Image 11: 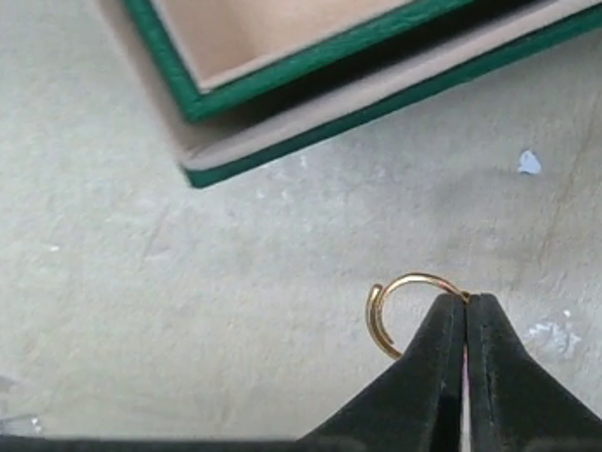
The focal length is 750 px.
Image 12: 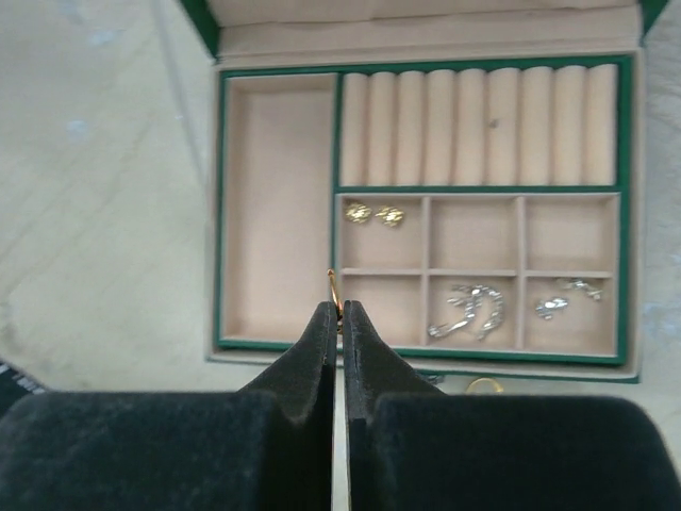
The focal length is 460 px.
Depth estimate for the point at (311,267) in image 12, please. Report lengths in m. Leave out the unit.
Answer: 0.268
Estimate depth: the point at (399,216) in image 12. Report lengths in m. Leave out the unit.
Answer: 0.258
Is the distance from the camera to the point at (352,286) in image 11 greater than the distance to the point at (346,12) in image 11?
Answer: Yes.
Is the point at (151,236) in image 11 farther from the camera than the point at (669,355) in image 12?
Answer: No.
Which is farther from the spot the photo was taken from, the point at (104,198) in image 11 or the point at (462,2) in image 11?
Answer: point at (104,198) in image 11
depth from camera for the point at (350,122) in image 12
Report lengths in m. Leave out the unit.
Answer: 0.251
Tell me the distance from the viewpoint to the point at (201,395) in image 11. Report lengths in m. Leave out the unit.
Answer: 0.216
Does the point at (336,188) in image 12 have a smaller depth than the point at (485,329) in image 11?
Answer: No.
